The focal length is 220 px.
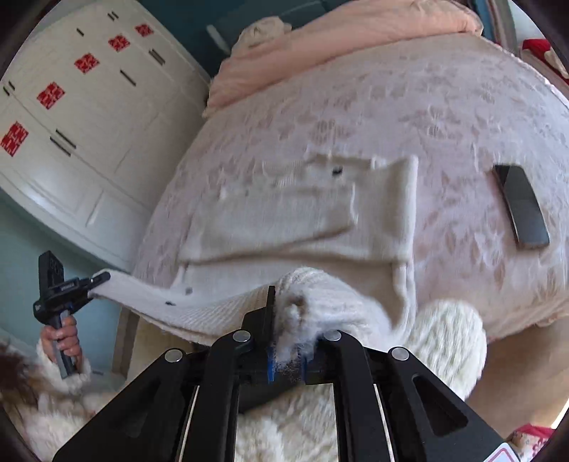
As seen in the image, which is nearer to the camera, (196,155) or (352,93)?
(352,93)

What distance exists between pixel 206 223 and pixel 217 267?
5.27 inches

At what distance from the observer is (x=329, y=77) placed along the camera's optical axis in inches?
25.76

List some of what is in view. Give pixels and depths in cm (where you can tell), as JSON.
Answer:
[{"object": "white wardrobe", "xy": [71, 117]}, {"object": "dark phone", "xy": [521, 206]}, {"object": "pink patterned bedspread", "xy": [444, 117], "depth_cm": 33.0}]

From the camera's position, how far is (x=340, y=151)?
0.428m

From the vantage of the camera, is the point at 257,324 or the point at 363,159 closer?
the point at 257,324

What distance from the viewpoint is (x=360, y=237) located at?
30.5 centimetres

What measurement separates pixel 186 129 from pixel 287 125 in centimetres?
148.8

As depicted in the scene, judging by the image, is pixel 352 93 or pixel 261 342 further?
pixel 352 93

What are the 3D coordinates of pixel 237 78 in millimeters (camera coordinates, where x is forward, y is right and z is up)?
(939, -264, 871)

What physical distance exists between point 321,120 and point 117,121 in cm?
147.7

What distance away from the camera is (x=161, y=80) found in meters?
1.325

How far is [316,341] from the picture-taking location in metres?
0.081

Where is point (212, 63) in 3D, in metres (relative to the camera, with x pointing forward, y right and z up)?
(1.650, -0.764, 1.826)

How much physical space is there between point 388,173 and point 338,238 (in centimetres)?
14.6

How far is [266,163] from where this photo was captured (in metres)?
0.534

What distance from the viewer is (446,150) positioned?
0.981 ft

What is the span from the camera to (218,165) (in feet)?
2.223
